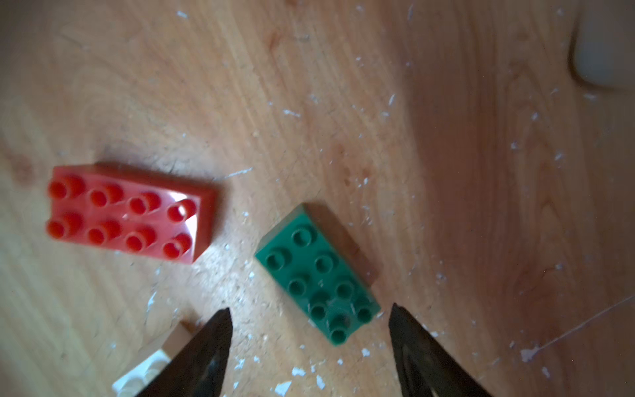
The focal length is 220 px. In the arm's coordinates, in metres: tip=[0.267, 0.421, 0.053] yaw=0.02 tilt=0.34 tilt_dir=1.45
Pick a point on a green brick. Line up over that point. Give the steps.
Green brick: at (316, 274)
Spot straight below the gripper: (311, 302)
Gap right in the image ≈ 0.002 m
Gap up in the image ≈ 0.013 m
Image right, in the arm's axes = (cos(yaw), sin(yaw)) = (cos(0.02), sin(0.02)) = (1.000, 0.020)
Image up, in the arm's axes = (-sin(yaw), cos(yaw)) = (-0.020, 1.000)
Move = gap right × image right + gap up × image up = 0.002 × (1.000, 0.020) + 0.013 × (-0.020, 1.000) = (0.002, 0.013) m
Goal = tip + move = (0.267, 0.421) + (0.002, 0.013) = (0.269, 0.434) m
Distance to move = √(0.002² + 0.013²) = 0.013 m
Lined up before moving (within 0.02 m)? 0.013 < 0.02, so yes
